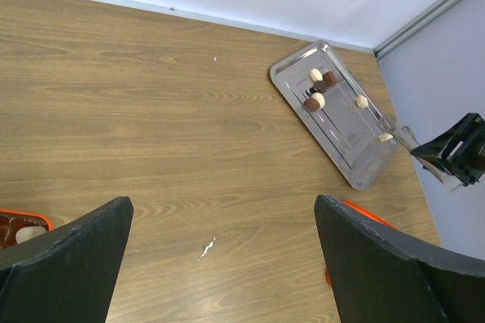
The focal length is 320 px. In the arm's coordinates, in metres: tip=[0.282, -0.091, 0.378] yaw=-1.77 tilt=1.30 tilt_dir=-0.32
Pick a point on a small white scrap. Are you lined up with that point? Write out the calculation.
Small white scrap: pixel (210, 244)
Going straight down, the gripper lands at: (119, 267)
Error right in the picture: about 0.142 m
Error up in the picture: about 0.042 m
Picture right, in the arm's axes = (cos(yaw), sin(yaw)) = (cos(-1.77), sin(-1.77)) = (-0.198, -0.980)
Picture up, in the arm's axes = (-sin(yaw), cos(yaw)) = (0.980, -0.198)
Move = error right * picture right + error up * picture up = 0.142 * (-0.198, -0.980) + 0.042 * (0.980, -0.198) = (0.013, -0.147) m
Target = tip + move = (0.282, -0.091) + (0.013, -0.147) = (0.295, -0.238) m
Length of the move = sqrt(0.013^2 + (-0.147)^2) = 0.148 m
Lined up (within 0.02 m)? 0.148 >= 0.02, so no
